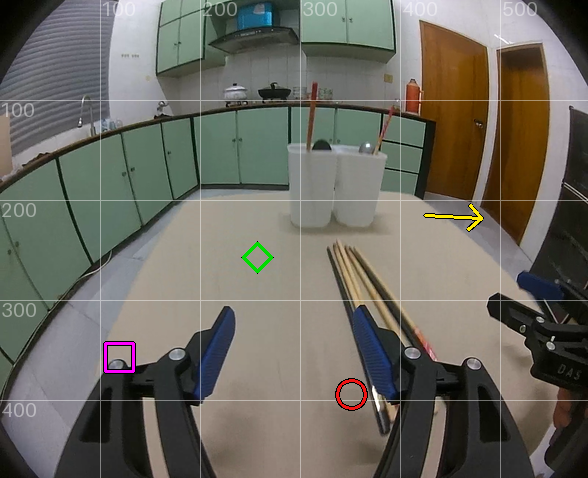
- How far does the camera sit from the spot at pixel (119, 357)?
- 15.4cm.
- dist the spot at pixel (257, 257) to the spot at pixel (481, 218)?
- 246.1cm.
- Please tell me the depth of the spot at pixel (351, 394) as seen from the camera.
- 14.6cm.
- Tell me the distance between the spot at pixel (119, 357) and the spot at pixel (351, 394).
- 21.7cm.
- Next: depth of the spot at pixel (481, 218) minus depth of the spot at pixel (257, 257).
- 141.8cm.
